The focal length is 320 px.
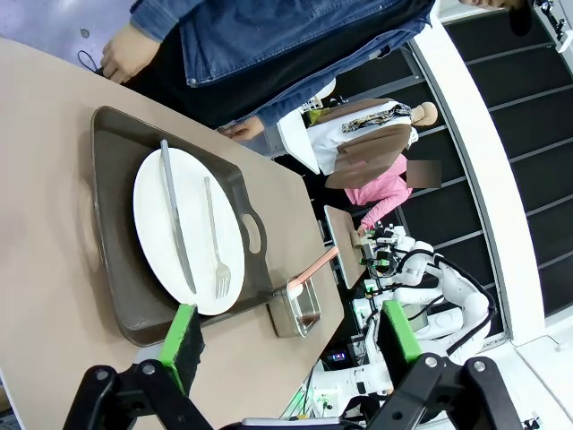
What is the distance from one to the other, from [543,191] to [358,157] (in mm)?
3494

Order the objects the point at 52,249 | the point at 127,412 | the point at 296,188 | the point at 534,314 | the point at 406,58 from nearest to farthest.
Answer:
the point at 127,412 < the point at 52,249 < the point at 296,188 < the point at 534,314 < the point at 406,58

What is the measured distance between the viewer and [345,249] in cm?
231.4

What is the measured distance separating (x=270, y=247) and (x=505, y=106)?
15.382 ft

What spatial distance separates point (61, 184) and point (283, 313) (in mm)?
472

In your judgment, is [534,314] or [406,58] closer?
[534,314]

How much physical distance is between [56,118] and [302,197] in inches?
37.48

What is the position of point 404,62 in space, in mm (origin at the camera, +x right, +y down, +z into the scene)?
(1859, -2467, 4458)

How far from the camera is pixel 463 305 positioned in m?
1.03

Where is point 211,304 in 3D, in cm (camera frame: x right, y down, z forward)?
(-10.4, 11.9, 44.0)

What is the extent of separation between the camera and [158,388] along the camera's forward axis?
86 mm

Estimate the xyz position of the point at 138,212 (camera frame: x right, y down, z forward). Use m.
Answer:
(-0.176, -0.008, 0.362)

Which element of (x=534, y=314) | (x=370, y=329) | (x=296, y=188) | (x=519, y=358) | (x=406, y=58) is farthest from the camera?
(x=406, y=58)

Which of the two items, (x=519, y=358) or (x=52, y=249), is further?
(x=519, y=358)

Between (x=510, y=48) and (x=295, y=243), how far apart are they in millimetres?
5098

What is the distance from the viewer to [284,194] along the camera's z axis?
1006mm

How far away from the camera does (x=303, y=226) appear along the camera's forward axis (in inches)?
43.25

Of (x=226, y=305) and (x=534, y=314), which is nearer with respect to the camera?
(x=226, y=305)

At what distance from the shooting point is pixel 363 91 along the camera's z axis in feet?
15.51

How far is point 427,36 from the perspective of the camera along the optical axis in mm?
4132

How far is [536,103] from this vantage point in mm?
3530

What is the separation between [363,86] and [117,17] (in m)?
3.91

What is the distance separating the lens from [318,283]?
103.4 centimetres
